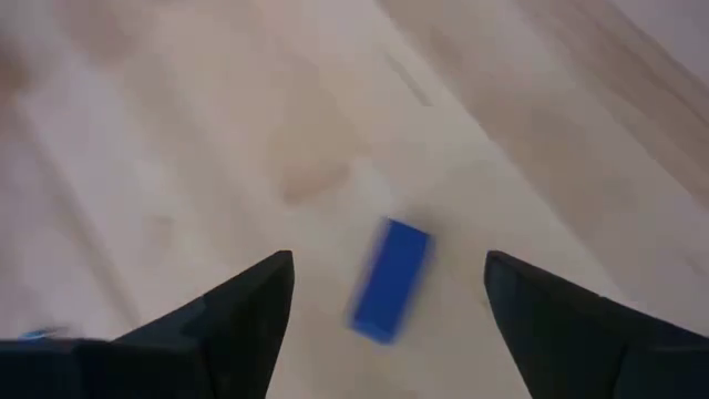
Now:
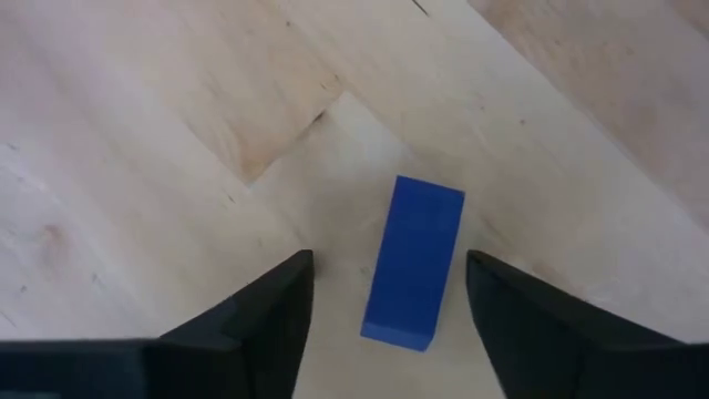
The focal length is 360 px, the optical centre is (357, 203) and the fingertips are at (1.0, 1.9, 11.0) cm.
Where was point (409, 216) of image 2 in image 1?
[389, 246]
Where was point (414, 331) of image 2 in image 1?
[383, 329]
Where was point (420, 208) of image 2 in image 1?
[400, 242]
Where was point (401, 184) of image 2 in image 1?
[387, 223]
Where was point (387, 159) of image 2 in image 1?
[383, 204]
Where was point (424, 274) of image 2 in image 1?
[394, 286]
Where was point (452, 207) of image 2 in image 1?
[420, 243]
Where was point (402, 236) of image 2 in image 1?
[383, 259]
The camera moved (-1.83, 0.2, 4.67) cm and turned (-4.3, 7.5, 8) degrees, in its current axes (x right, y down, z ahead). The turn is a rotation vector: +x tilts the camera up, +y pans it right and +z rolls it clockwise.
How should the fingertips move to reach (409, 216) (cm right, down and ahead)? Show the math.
Match in image 1: (389, 246)
Lens distortion: small
With the camera's turn undone = (389, 246) rotated by (4.3, -7.5, -8) degrees = (346, 217)
Parallax in x = 346 − 409 = -63 px
Pixels from centre = 346 − 357 = -11 px
Depth = (focal length × move right − pixels from centre × move ahead) / parallax = (360 × (-1.83) − (-11) × 4.67) / (-63) = (-658.8 − (-51.37)) / (-63) = -607.43 / (-63) = 9.6 cm
Right of the camera = (x − centre x) × depth / focal length = (409 − 357) × 9.6 / 360 = 1.4 cm
Down from the camera = (y − centre y) × depth / focal length = (216 − 203) × 9.6 / 360 = 0.3 cm
From the fingertips = (right, down, depth) − fingertips = (1.4, 0.3, 9.6) − (1.0, 1.9, 11.0) = (0.4, -1.6, -1.4) cm
Between the fingers? no
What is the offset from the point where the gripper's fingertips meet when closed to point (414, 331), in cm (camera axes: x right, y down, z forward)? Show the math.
Match in image 1: (383, 329)
Lens distortion: small
With the camera's turn undone = (383, 329) rotated by (4.3, -7.5, -8) degrees = (351, 298)
Parallax in x = 351 − 414 = -63 px
Pixels from centre = 351 − 357 = -6 px
Depth = (focal length × move right − pixels from centre × move ahead) / parallax = (360 × (-1.83) − (-6) × 4.67) / (-63) = (-658.8 − (-28.02)) / (-63) = -630.78 / (-63) = 10.0 cm
Right of the camera = (x − centre x) × depth / focal length = (414 − 357) × 10.0 / 360 = 1.6 cm
Down from the camera = (y − centre y) × depth / focal length = (331 − 203) × 10.0 / 360 = 3.6 cm
From the fingertips = (right, down, depth) − fingertips = (1.6, 3.6, 10.0) − (1.0, 1.9, 11.0) = (0.6, 1.7, -1.0) cm
Between the fingers? maybe
